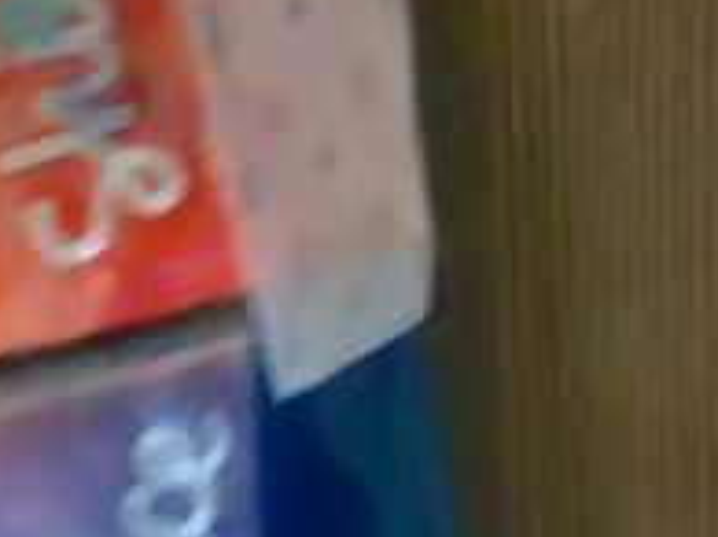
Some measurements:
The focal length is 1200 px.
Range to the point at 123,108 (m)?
Approximately 0.091 meters.
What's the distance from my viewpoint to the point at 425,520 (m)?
Around 0.116 meters.
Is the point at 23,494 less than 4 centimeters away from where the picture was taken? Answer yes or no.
no
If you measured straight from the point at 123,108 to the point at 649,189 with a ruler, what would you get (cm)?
Roughly 11.3 centimeters in a straight line.
